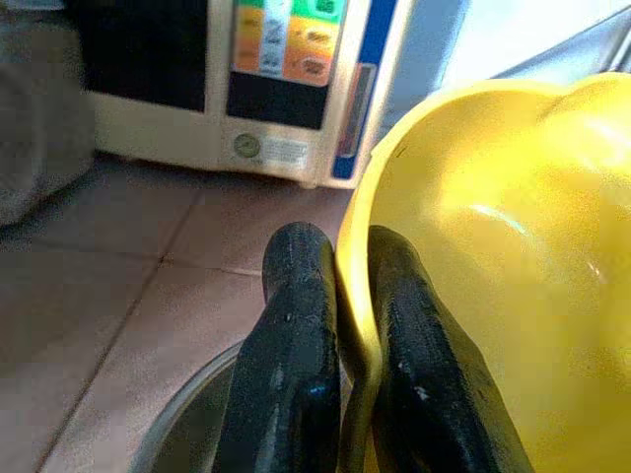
### How far are pixel (243,98) and pixel (13,42) from each other?
A. 0.129 meters B. 0.231 meters
A

### How far are pixel (442,172) and pixel (574,407) from each other?
A. 0.087 meters B. 0.173 meters C. 0.022 meters D. 0.044 meters
A

### How far are pixel (119,117) and pixel (120,174) from each other?
A. 0.045 meters B. 0.010 meters C. 0.021 meters
A

### Which has the lower depth value, pixel (13,42) or pixel (120,174)?
A. pixel (120,174) B. pixel (13,42)
B

### From the camera's point of view, which is nearer: pixel (243,98) or pixel (574,407)?
A. pixel (574,407) B. pixel (243,98)
A

### I want to know how far pixel (51,425) is from the camera.
A. 0.150 meters B. 0.071 meters C. 0.103 meters
A

### Is pixel (119,117) nearer than 0.6 meters to the camera or not?
A. No B. Yes
B

